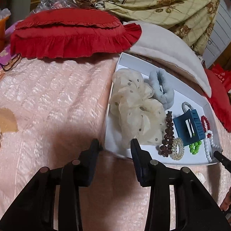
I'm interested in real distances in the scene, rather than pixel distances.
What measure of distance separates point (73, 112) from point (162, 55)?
0.936 feet

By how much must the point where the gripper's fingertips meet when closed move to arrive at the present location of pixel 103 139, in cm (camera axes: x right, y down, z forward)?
(-1.3, -0.6, 0.4)

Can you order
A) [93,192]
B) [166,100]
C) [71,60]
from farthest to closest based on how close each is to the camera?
[71,60], [166,100], [93,192]

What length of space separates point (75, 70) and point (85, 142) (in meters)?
0.140

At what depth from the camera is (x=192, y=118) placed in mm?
161

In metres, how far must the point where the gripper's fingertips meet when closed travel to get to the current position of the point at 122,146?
0.019

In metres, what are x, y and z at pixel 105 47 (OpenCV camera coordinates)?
(-0.020, -0.133, 0.185)

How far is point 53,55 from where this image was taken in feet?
0.529

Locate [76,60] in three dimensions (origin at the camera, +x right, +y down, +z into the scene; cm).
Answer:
(-8.3, -11.8, 20.2)

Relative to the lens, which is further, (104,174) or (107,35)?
(107,35)

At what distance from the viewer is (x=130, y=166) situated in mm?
136

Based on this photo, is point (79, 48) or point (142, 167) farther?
point (79, 48)

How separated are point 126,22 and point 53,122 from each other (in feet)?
1.752

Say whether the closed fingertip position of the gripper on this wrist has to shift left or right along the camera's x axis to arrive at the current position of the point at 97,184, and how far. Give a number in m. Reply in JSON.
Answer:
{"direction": "left", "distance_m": 0.020}

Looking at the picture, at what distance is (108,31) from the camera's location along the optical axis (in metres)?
0.192

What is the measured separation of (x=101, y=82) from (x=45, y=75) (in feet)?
0.352

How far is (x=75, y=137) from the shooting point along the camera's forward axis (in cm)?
13.1

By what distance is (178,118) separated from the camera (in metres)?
0.192

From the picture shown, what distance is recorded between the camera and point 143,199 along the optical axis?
117mm

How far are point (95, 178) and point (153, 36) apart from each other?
14.48 inches

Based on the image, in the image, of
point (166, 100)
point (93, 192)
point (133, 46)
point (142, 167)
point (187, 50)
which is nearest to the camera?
point (142, 167)

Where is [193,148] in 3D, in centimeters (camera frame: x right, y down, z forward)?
(16.9, 7.1, 18.4)

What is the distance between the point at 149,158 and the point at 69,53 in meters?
0.216

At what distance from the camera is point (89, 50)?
17.9cm

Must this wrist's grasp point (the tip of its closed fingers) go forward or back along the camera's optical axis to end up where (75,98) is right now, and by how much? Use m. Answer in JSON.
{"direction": "forward", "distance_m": 0.029}

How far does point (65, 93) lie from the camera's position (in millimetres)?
159

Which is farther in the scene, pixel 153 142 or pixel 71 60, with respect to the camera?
pixel 71 60
